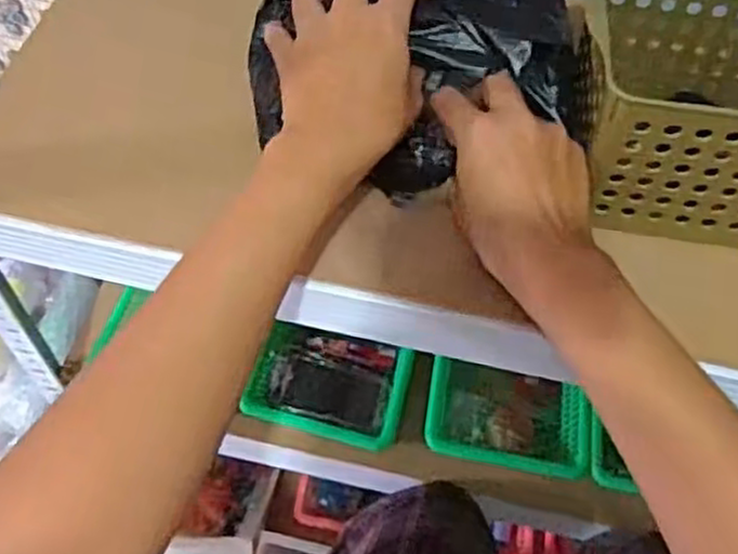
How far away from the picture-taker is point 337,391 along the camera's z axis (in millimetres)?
705

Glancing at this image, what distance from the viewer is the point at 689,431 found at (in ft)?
1.174

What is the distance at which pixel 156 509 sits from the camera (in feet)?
1.100

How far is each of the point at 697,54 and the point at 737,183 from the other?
0.111 metres

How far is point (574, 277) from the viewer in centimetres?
39.3

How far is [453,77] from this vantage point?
448 mm

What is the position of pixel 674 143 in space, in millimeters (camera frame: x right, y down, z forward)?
(157, -71, 398)

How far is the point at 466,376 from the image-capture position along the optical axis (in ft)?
2.368

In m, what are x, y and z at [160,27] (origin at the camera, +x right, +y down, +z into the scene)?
(-0.175, -0.212, 0.631)

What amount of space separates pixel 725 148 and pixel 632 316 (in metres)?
0.101

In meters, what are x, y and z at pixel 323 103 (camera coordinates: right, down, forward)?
(-0.024, -0.092, 0.399)

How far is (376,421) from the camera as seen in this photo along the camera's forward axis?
0.691m

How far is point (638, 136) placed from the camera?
398 millimetres

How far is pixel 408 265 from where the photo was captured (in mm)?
468
